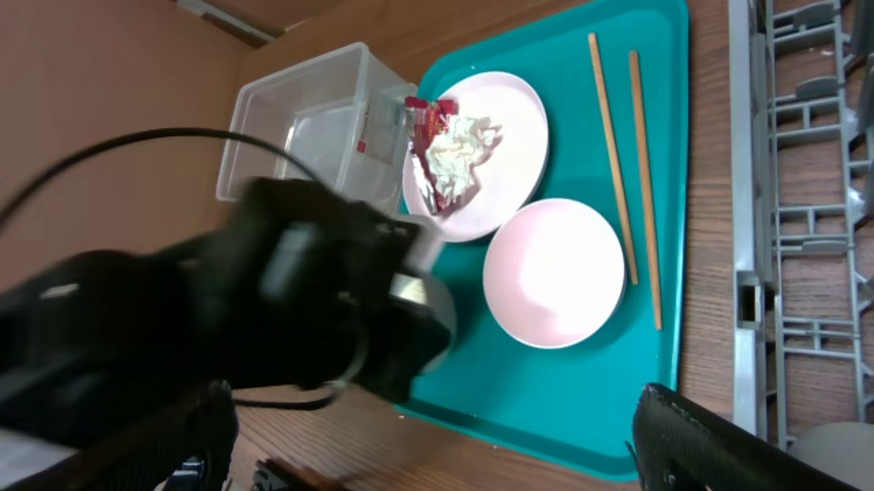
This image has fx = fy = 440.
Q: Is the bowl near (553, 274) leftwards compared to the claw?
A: no
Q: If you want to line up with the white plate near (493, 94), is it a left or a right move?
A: From what I can see, right.
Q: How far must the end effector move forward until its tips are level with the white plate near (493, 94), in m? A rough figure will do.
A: That'd be 0.42 metres.
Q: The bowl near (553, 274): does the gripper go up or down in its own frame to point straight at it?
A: Move down.
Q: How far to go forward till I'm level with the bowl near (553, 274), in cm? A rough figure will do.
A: Around 27 centimetres forward.
